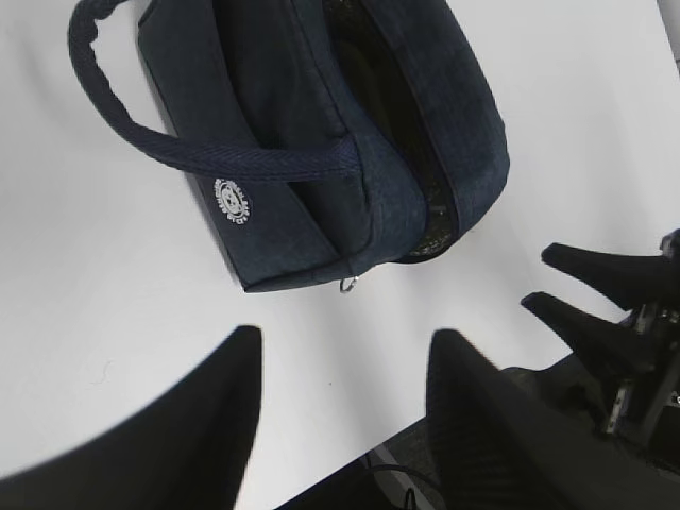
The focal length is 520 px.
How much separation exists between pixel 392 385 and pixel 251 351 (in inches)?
15.58

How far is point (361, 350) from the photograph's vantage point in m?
0.468

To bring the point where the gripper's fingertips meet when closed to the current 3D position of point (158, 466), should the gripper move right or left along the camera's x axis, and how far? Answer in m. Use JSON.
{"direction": "left", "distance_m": 0.024}

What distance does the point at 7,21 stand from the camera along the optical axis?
385mm

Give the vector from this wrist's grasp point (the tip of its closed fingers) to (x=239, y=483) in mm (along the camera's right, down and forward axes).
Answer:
(-21, 15, -20)

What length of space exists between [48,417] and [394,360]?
27.8cm

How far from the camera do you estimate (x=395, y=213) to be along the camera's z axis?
0.270 metres

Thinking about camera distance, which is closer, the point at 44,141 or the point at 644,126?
the point at 44,141

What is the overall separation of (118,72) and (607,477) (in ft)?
1.402

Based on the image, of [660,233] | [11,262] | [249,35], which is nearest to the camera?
[249,35]

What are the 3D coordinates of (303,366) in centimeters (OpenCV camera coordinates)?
(-3.1, 11.0, 44.7)

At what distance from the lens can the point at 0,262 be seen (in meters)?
0.370

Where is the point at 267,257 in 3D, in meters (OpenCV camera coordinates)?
(-0.050, 0.014, 0.363)

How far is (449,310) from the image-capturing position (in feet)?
1.654

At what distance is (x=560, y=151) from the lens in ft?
1.870

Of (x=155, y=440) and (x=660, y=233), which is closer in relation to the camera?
(x=155, y=440)

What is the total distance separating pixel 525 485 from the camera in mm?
66

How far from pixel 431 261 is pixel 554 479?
0.442 metres

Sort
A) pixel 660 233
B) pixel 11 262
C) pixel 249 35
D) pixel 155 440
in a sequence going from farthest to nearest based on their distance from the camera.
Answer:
pixel 660 233
pixel 11 262
pixel 249 35
pixel 155 440

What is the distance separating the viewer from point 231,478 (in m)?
0.092

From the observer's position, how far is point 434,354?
0.369ft

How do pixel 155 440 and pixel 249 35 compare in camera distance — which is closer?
pixel 155 440

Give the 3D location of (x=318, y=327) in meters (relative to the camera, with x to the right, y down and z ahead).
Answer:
(-0.019, 0.079, 0.455)

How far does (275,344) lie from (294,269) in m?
0.118

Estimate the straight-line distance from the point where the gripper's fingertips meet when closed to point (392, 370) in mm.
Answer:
370

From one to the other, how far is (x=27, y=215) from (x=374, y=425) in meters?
0.326

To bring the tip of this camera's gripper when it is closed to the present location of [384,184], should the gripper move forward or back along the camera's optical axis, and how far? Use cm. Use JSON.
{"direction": "forward", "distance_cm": 13.9}
